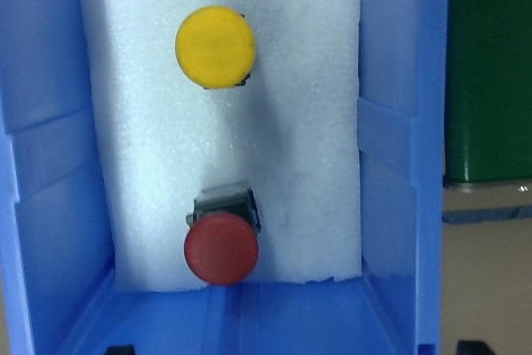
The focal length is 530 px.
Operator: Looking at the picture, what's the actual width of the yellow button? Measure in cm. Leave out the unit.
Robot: 3.7
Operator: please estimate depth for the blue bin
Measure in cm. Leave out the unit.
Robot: 23.8
